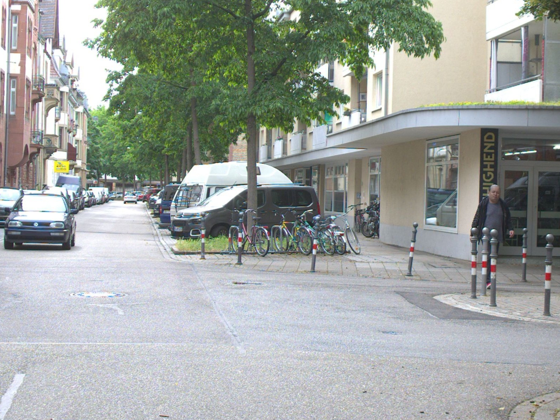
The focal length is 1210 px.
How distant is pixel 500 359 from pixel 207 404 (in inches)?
164

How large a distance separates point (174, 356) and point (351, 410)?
2674 mm

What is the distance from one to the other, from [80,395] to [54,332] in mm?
3672

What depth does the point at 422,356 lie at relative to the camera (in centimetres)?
1136

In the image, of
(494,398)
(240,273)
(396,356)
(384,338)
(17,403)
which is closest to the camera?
(17,403)

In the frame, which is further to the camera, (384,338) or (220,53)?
(220,53)

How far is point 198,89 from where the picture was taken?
2081 inches

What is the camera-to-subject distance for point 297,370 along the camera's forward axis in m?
9.92

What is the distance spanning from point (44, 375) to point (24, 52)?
6028 cm

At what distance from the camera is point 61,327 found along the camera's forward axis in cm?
1279

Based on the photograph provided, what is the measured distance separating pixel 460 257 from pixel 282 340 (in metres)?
16.7

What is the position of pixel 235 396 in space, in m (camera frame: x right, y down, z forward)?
(-0.31, 1.32, 8.63)

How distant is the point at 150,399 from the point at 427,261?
18997 millimetres

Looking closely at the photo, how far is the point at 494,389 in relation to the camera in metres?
9.76

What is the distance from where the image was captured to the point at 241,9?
105 ft

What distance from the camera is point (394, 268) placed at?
2517cm

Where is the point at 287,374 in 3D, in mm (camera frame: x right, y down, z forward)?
(65, 1309, 9680)

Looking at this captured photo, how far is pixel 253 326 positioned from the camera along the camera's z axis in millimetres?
13076

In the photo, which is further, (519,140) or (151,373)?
(519,140)

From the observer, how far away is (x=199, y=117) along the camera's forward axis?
183 feet

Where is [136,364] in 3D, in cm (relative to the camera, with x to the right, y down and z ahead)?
(-119, 128, 1008)

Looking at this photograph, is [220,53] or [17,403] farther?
[220,53]

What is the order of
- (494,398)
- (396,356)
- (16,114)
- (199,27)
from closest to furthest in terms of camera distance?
(494,398)
(396,356)
(199,27)
(16,114)
